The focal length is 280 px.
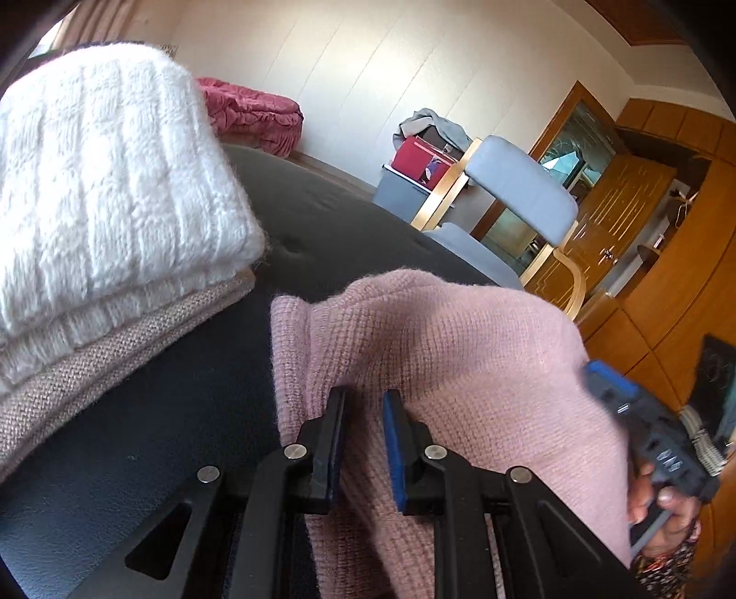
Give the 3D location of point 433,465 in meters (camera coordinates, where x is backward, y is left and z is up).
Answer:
(-0.072, -0.020, -0.049)

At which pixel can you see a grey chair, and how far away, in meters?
[520,185], 0.882 meters

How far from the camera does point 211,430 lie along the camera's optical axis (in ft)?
0.34

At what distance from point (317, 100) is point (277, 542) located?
266.2 cm

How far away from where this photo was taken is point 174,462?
8.4cm

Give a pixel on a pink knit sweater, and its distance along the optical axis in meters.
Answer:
(460, 346), 0.162 meters

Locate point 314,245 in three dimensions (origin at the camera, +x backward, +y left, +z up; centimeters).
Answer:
(-26.0, 5.0, 5.1)

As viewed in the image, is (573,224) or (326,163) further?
(326,163)

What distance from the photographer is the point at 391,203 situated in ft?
6.68

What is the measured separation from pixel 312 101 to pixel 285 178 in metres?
2.30

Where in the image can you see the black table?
[322,217]

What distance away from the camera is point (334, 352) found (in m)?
0.13

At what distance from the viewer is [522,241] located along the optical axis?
3031 millimetres

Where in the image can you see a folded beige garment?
(115, 364)

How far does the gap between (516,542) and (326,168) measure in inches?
100.91

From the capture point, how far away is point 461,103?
1.86 metres

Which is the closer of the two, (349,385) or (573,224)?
(349,385)

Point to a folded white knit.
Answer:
[106,185]

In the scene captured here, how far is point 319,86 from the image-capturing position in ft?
6.25

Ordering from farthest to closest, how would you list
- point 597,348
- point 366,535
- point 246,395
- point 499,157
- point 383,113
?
point 383,113, point 597,348, point 499,157, point 246,395, point 366,535

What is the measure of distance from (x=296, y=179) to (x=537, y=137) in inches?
101.96

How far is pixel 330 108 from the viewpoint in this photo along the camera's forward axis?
6.604 feet
